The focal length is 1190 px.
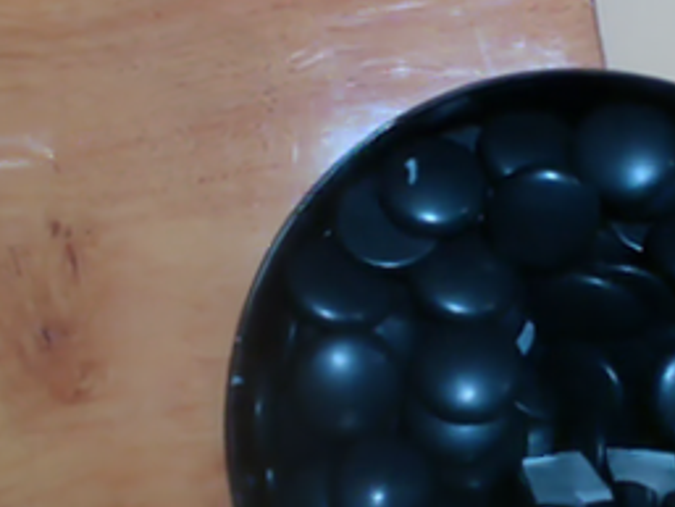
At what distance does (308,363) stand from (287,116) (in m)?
0.067

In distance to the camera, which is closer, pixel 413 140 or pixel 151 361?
pixel 413 140

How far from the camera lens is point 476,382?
227 mm

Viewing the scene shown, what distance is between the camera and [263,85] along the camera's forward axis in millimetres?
269

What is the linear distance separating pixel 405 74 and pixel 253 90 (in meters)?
0.035

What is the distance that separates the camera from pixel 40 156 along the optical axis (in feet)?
0.885

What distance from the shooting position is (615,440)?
0.740 ft

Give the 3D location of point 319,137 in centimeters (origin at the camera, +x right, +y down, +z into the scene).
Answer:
(-0.4, -2.6, 26.8)

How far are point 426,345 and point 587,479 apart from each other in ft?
0.128

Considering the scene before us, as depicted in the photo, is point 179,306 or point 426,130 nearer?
point 426,130

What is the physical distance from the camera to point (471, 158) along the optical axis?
9.02 inches

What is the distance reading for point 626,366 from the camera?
22.7cm

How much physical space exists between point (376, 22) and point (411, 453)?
0.330 ft

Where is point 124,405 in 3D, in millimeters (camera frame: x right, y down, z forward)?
(-47, 33, 264)

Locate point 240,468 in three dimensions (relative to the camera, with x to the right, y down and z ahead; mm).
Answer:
(-18, 39, 218)

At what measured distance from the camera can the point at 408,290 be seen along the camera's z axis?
0.229m

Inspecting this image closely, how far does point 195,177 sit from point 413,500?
9.0cm

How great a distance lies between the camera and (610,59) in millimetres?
266

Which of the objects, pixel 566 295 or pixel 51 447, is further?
pixel 51 447

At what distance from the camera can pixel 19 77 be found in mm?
272
